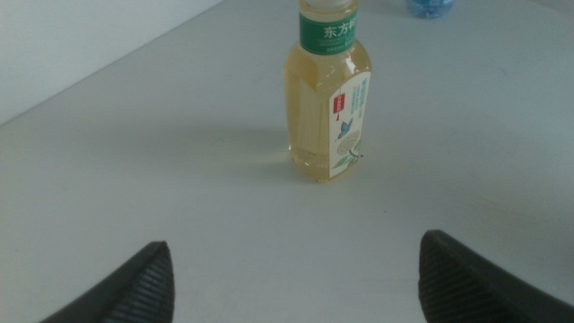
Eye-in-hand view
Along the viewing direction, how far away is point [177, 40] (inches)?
Depth: 21.3in.

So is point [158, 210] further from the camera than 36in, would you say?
Nope

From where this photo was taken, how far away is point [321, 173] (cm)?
About 38.1cm from the camera.

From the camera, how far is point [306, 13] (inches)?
Point [306, 13] sits about 10.2in away.

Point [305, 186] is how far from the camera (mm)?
The camera is 388mm from point [305, 186].

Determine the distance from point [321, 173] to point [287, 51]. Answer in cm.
About 19.9cm, straight-line.

